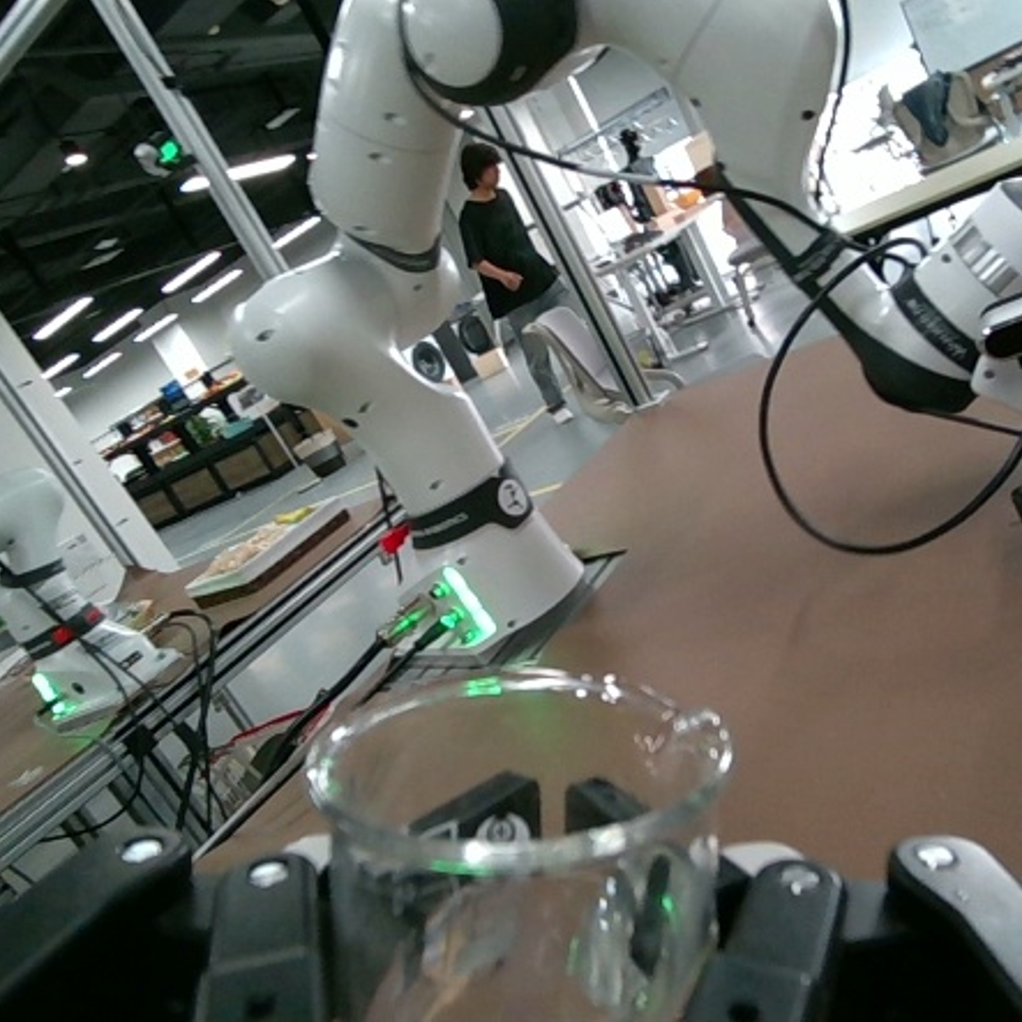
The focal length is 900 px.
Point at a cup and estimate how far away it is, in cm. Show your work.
Position in the image: (527, 859)
Edge pixels: (333, 845), (716, 845)
Span in the image = 716 - 333 = 383 px
Actual span ~ 4.7 cm
Depth = focal length * actual span / span in the image = 900 * 4.7 / 383 = 11.0 cm
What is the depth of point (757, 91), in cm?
57.8
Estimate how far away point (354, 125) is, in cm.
66.2
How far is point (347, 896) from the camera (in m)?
0.10
